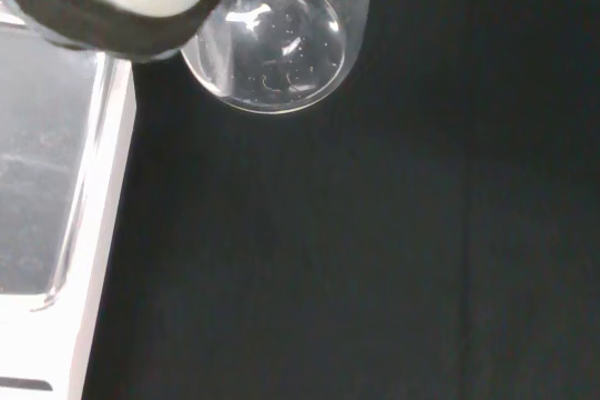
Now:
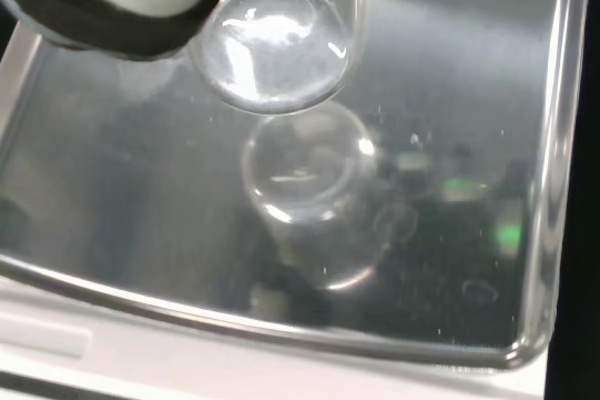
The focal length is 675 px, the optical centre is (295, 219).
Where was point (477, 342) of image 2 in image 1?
[25, 294]
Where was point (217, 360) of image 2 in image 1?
out of view
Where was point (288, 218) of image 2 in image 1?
out of view
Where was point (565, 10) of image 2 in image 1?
[100, 88]
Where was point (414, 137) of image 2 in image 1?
out of view
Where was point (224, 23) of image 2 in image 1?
out of view
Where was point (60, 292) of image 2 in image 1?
out of view
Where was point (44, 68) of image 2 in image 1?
out of view
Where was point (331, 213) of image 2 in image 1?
out of view
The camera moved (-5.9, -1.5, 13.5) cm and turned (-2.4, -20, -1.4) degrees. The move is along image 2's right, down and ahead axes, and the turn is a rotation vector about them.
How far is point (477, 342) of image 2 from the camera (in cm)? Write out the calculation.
Same point in image 1: (25, 294)
Lens distortion: small
Corrected for the turn = (25, 294) rotated by (2.4, 20, 1.4) degrees = (273, 258)
Shift in x = 273 − 477 = -204 px
Pixels from centre = 273 − 295 = -22 px
Depth = (focal length × move right − pixels from centre × move ahead) / shift = (675 × (-5.9) − (-22) × 13.5) / (-204) = (-3982.5 − (-297)) / (-204) = -3685.5 / (-204) = 18.1 cm
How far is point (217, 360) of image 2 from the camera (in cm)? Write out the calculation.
Same point in image 1: out of view, so can't triangulate
Depth by eye ≈ 20.8 cm
